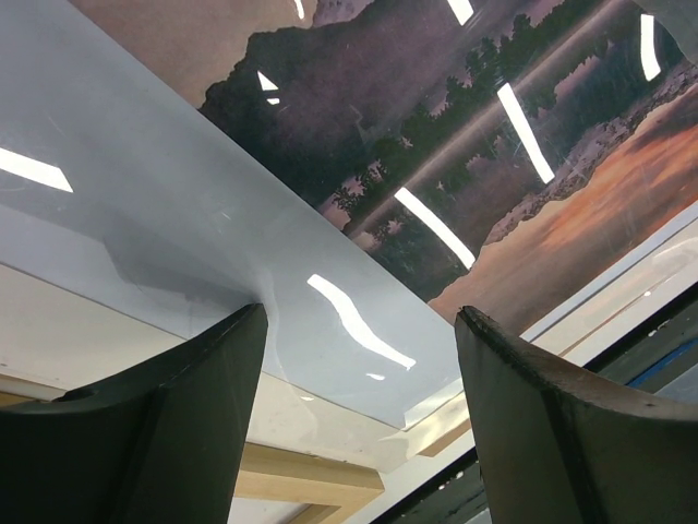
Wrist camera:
Q1. How far are the surface at <118, 145> and the surface at <669, 367> from each other? Reply in plain English.
A1. Somewhere around 42.5cm.

Q2. How far are the surface at <361, 22> and the surface at <95, 169> from each other? Reply in plain English.
A2. Somewhere around 7.4cm.

Q3. How far are the surface at <458, 100> and the surface at <590, 283> from each other? Reply in plain English.
A3. Somewhere around 14.9cm.

Q4. Find the distance between the surface at <95, 169> and the camera. Reply in plain English.
A4. It's roughly 10.2cm from the lens.

Q5. The surface at <669, 367> closer than 72cm to the lens? Write 1 for yes and 0 for no.
A5. 1

Q6. Camera-to-surface at <458, 100> range? Reply in plain English.
A6. It's roughly 12.6cm from the lens.

